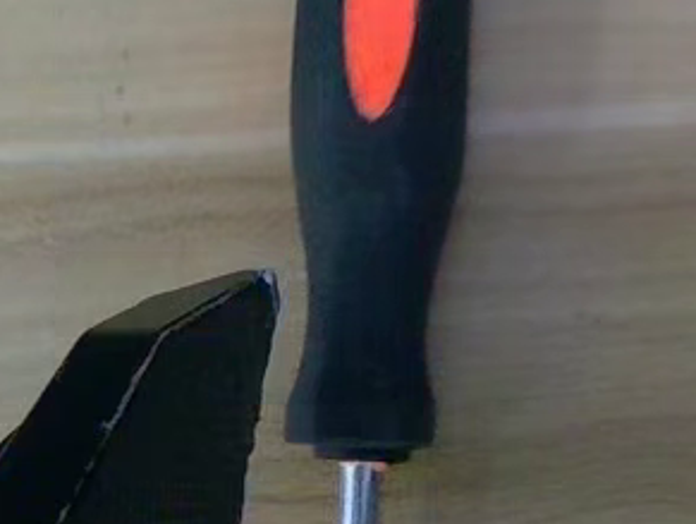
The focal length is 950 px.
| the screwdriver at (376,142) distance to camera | 0.121 m |
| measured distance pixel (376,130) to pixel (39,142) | 0.051 m |
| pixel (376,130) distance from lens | 0.121 m |
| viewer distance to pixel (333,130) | 0.122 m |
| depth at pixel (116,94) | 0.141 m |
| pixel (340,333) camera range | 0.121 m |
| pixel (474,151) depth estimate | 0.135 m |
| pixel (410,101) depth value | 0.121 m |
